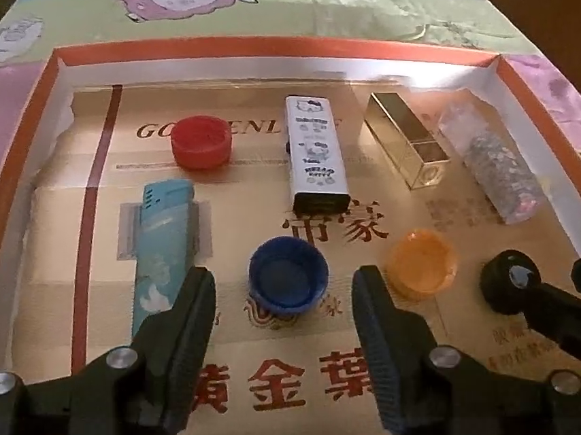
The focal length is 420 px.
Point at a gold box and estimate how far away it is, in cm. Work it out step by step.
Pixel: (407, 128)
Opposite edges: (385, 152), (423, 125)
Size in the image = sqrt((423 - 385)**2 + (152 - 125)**2) = 47 px
True size ~ 2.5 cm
Depth = focal length * true size / size in the image = 420 * 2.5 / 47 = 22.3 cm
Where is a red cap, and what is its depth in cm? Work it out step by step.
Pixel: (200, 144)
Opposite edges: (171, 144), (232, 144)
Size in the image = 232 - 171 = 61 px
True size ~ 2.9 cm
Depth = focal length * true size / size in the image = 420 * 2.9 / 61 = 20.0 cm
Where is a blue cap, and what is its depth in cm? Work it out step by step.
Pixel: (288, 282)
Opposite edges: (247, 277), (329, 277)
Size in the image = 329 - 247 = 82 px
True size ~ 3.1 cm
Depth = focal length * true size / size in the image = 420 * 3.1 / 82 = 15.9 cm
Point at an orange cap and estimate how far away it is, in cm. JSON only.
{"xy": [424, 262], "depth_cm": 16.6}
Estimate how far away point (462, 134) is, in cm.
22.5
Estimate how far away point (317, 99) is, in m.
0.231
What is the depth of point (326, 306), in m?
0.160
